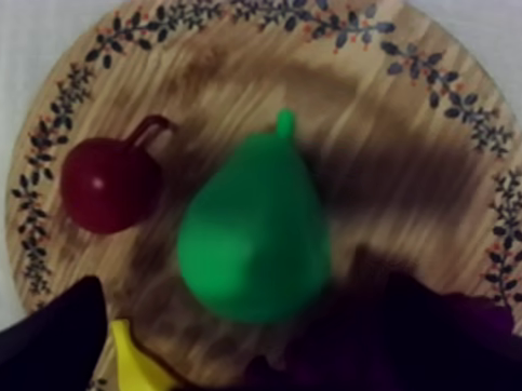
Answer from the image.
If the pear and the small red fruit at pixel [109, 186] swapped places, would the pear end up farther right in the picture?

no

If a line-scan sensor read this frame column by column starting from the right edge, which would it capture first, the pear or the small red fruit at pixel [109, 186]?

the pear

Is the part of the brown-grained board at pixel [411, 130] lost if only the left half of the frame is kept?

yes

